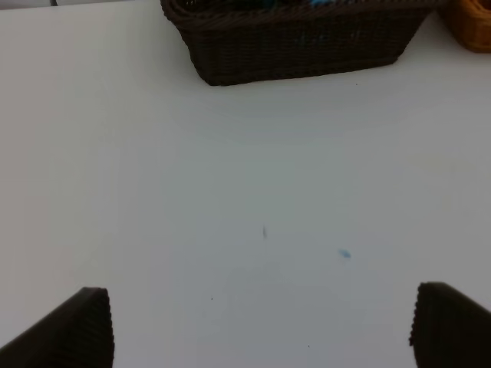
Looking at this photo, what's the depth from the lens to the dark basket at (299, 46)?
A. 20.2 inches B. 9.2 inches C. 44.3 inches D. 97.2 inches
A

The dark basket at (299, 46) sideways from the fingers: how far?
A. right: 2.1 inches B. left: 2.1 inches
A

